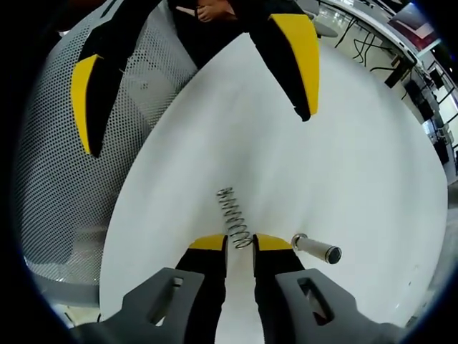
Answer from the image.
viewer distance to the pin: 82mm.
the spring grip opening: 16mm.
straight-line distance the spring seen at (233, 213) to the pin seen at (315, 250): 76mm.
